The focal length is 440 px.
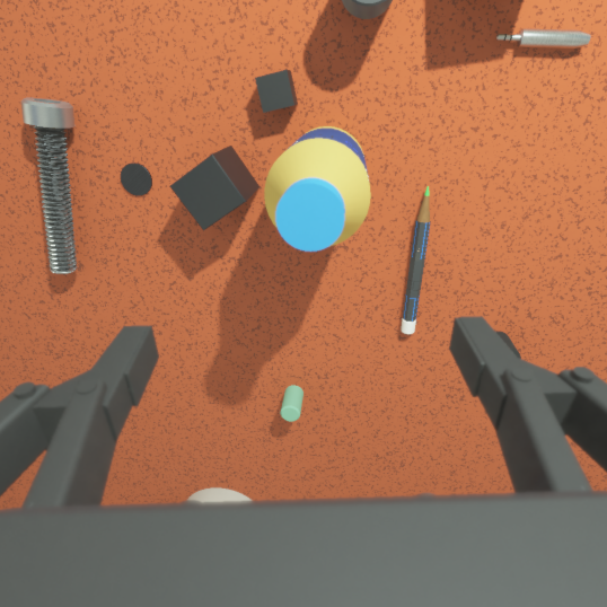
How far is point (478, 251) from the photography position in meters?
0.330

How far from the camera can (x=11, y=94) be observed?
1.029ft

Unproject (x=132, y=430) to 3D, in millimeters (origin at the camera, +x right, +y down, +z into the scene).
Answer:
(-171, 127, 444)

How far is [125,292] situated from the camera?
1.232ft

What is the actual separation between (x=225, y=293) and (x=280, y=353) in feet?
0.234

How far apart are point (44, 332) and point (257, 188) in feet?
0.801

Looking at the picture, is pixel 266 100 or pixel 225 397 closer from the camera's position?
pixel 266 100

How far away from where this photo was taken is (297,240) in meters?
0.196

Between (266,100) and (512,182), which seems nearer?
(266,100)

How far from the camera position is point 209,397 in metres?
0.416

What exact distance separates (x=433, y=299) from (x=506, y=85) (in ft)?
0.510

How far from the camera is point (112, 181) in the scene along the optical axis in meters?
0.334

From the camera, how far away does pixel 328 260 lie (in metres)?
0.344

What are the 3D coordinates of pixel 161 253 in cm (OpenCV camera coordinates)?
(-11.4, -4.0, 35.6)

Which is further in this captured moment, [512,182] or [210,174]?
[512,182]

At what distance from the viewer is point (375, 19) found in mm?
272

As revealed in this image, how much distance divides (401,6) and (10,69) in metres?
0.266
